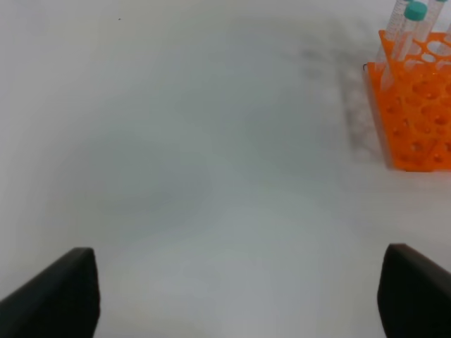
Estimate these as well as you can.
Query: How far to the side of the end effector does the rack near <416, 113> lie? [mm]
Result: 198 millimetres to the right
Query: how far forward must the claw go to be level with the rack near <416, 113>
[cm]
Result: about 34.6 centimetres
